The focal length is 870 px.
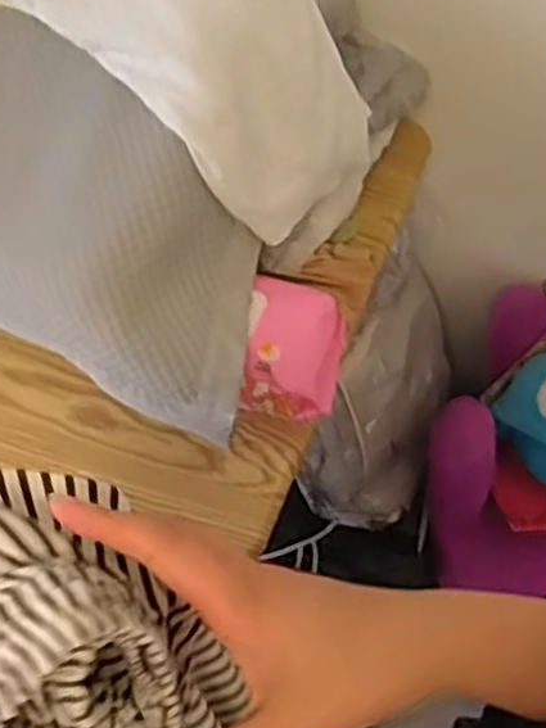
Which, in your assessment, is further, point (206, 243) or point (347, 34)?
point (347, 34)

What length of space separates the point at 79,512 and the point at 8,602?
0.143 ft

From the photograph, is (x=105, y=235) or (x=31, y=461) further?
(x=31, y=461)

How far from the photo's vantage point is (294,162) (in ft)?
2.726

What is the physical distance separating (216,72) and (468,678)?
1.867 feet

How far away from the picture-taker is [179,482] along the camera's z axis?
0.844 meters

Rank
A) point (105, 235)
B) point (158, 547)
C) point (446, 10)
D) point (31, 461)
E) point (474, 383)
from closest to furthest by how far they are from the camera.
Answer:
point (158, 547) → point (105, 235) → point (31, 461) → point (446, 10) → point (474, 383)

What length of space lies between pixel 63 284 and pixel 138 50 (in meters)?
0.212

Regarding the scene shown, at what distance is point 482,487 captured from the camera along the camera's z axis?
1196mm

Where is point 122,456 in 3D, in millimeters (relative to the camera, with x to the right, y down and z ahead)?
(-142, 90, 855)

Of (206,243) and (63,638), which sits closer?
(63,638)

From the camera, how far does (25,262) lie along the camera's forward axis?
2.599 feet

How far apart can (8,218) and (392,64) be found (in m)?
0.400

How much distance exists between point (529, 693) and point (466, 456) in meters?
0.843

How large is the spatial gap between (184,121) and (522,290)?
607 mm

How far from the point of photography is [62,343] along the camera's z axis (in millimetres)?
811

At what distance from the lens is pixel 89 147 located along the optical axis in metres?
0.795

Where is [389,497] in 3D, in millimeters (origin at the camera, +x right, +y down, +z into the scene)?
(167, 191, 1219)

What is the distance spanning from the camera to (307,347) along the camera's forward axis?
0.814m

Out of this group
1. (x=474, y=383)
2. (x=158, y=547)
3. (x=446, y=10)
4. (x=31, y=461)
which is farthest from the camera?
(x=474, y=383)

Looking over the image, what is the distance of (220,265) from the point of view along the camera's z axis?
0.806 metres

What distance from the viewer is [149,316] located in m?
0.781

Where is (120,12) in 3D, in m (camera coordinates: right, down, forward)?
(-0.130, -0.303, 0.790)
